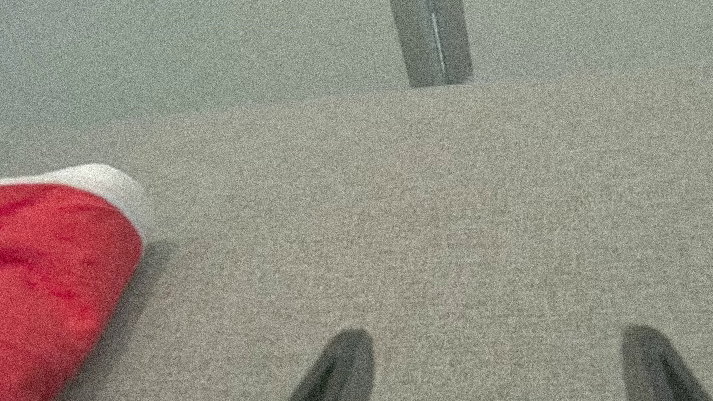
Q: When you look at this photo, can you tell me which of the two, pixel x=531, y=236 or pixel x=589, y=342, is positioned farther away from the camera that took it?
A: Pixel x=531, y=236.
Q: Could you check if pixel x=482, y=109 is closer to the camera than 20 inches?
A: Yes.
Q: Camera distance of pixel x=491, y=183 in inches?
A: About 10.5 inches.
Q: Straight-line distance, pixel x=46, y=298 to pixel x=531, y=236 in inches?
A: About 6.5 inches.
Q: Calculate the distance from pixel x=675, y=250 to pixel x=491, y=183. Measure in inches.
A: About 3.4 inches.
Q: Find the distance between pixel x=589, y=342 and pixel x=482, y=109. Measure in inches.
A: About 7.4 inches.
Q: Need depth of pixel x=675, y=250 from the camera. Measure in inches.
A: About 8.0 inches.
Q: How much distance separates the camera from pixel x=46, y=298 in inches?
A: About 8.7 inches.
